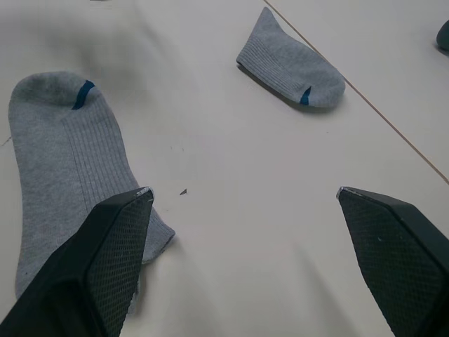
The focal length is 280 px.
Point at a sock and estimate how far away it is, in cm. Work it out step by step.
Location: (71, 156)
Opposite edges: (21, 185), (135, 181)
Size in pixels = √((135 - 21)² + (185 - 181)²) = 114 px
Physical size ≈ 7.8 cm
Depth = focal length × physical size / size in pixels = 280 × 7.8 / 114 = 19.2 cm
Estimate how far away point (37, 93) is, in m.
0.23
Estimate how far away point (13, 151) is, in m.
0.21
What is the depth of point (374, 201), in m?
0.08
